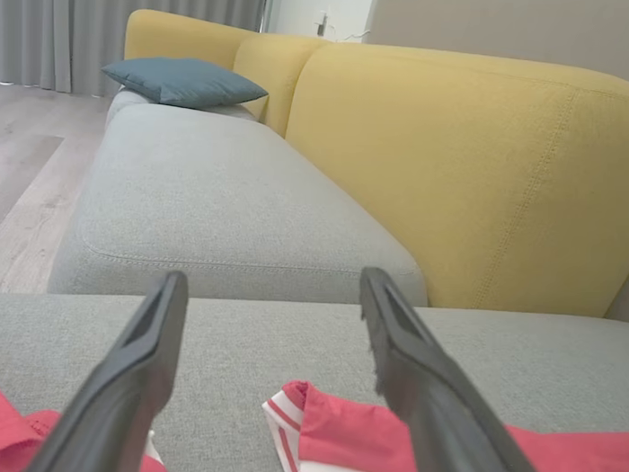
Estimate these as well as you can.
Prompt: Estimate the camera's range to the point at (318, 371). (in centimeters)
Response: The camera sees the point at (318, 371) at a depth of 35.1 cm.

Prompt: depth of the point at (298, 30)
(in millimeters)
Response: In camera coordinates, the point at (298, 30) has a depth of 2617 mm.

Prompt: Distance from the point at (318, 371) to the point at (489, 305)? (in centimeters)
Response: Measured in 3D, the distance from the point at (489, 305) to the point at (318, 371) is 45.2 cm.

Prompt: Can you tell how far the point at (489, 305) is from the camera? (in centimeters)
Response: In this image, the depth of the point at (489, 305) is roughly 71.5 cm.

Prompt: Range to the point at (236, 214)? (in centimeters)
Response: The distance between the lens and the point at (236, 214) is 67.5 cm.

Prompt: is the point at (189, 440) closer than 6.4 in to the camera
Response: No

